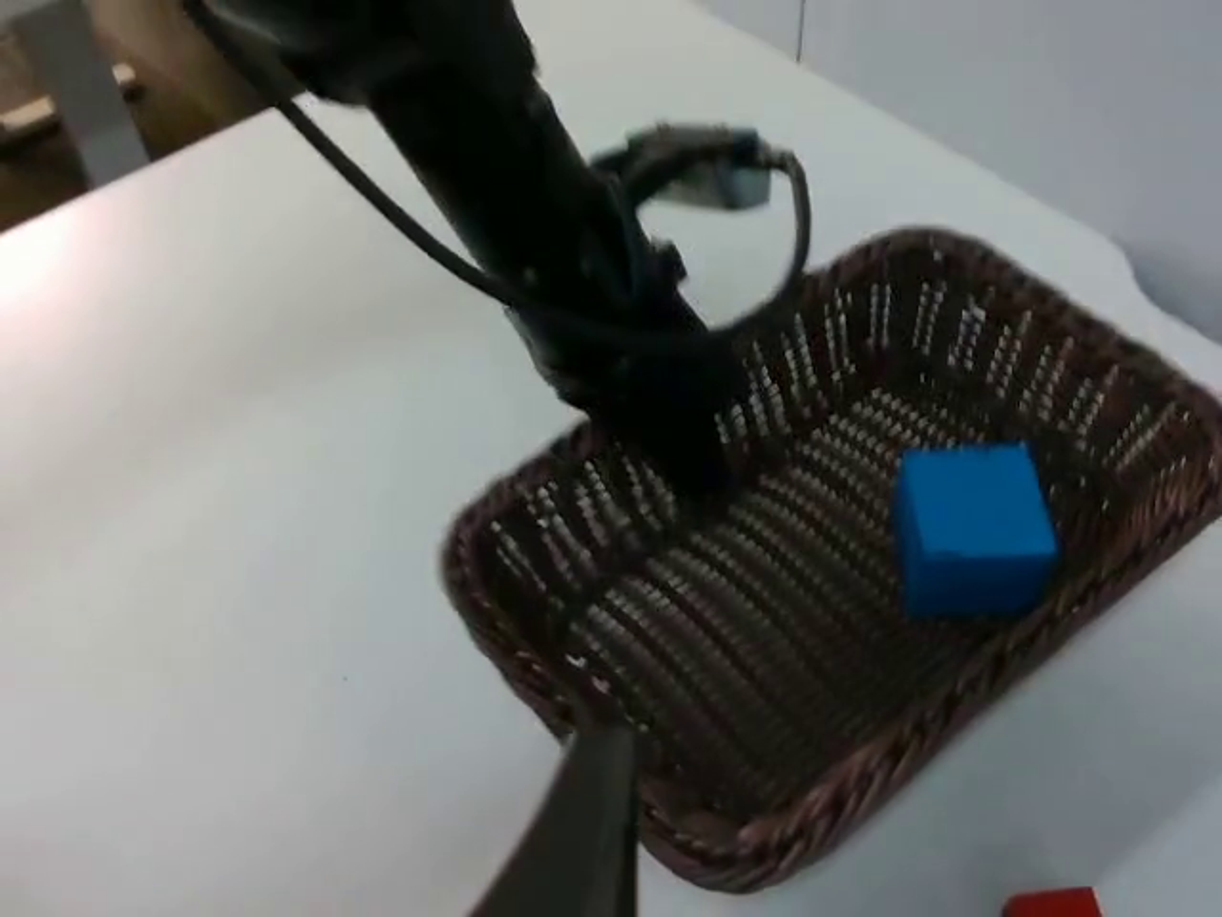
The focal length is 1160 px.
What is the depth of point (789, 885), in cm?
46.5
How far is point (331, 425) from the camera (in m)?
0.632
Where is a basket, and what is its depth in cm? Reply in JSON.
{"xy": [552, 660], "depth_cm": 48.3}
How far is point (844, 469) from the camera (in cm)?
58.2
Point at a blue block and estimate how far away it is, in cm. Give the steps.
Location: (972, 530)
Edge pixels: (969, 445), (982, 616)
Apparent size = √((982 − 969)² + (616 − 445)²) = 171 px
Actual size ≈ 7.5 cm
Distance = focal length × actual size / apparent size = 1160 × 7.5 / 171 = 50.9 cm
